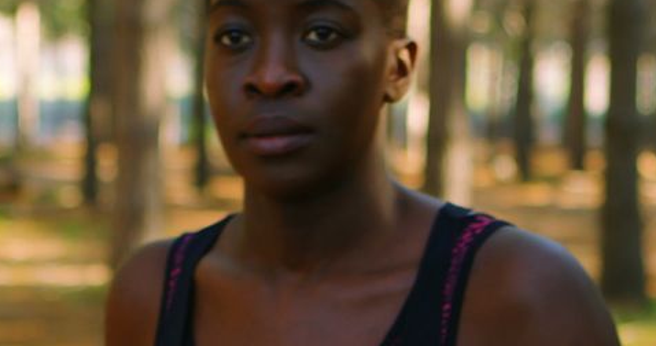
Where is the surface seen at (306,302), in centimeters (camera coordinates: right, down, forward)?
(-3, 17, 247)

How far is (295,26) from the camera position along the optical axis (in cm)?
242

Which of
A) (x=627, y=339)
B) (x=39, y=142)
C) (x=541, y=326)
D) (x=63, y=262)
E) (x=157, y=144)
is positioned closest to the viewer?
(x=541, y=326)

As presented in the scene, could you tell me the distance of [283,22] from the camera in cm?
242

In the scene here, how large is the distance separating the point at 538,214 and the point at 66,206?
871 cm

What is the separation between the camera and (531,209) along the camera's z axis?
3628cm

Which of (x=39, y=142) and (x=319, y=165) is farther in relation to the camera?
(x=39, y=142)

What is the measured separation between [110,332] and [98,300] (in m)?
19.6

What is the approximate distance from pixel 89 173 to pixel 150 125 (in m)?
20.2

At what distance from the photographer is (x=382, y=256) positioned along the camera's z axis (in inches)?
97.2

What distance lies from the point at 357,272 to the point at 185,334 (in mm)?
264

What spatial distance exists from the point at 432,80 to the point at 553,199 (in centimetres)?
2104

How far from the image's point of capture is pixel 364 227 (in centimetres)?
249

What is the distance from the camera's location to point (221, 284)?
2.58 m

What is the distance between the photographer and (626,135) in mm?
19848

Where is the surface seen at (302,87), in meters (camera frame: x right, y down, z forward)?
(-0.03, -0.11, 2.40)

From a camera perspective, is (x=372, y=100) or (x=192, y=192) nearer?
(x=372, y=100)

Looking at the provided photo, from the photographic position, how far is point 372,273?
96.7 inches

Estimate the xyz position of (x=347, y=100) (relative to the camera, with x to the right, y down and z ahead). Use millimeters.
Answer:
(25, -92, 2419)

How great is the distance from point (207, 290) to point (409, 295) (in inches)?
13.9

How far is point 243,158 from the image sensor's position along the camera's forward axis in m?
2.45

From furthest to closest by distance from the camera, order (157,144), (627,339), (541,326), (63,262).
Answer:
(63,262) > (627,339) > (157,144) > (541,326)
